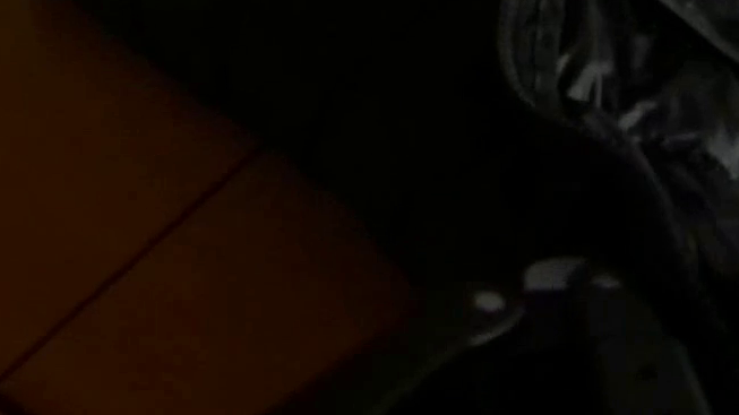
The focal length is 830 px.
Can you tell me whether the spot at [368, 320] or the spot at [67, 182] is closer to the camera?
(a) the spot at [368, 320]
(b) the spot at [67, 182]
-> a
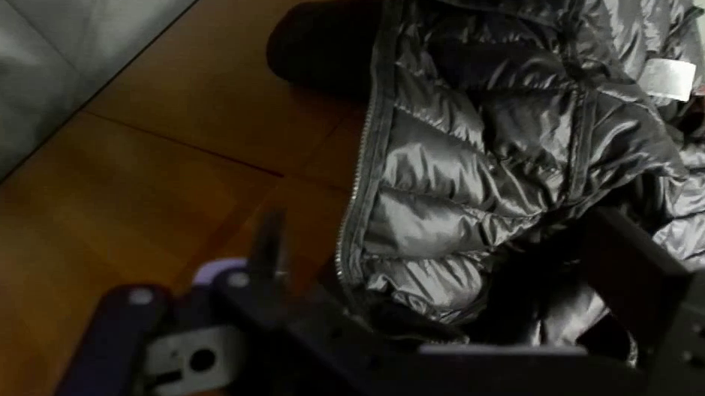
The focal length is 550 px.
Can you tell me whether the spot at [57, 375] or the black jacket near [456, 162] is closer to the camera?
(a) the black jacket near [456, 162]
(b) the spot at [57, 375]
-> a
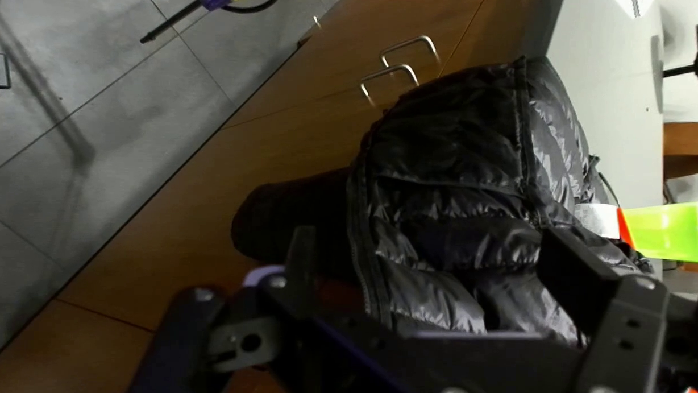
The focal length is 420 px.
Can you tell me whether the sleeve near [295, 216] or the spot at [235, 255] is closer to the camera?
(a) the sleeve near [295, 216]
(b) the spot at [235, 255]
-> a
